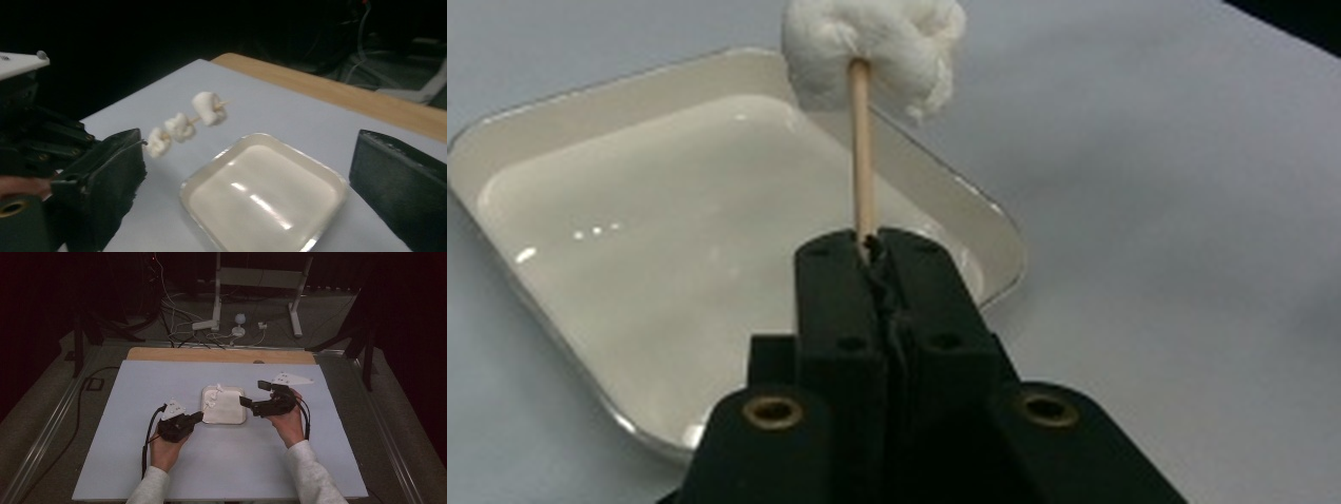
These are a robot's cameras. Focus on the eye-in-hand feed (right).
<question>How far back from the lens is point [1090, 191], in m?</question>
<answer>0.320 meters</answer>
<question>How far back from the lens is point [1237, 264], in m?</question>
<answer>0.310 meters</answer>
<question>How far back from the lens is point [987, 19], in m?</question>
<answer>0.414 meters</answer>
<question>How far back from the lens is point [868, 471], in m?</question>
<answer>0.078 meters</answer>
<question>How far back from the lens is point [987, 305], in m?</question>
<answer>0.234 meters</answer>
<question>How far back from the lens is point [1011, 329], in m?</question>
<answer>0.252 meters</answer>
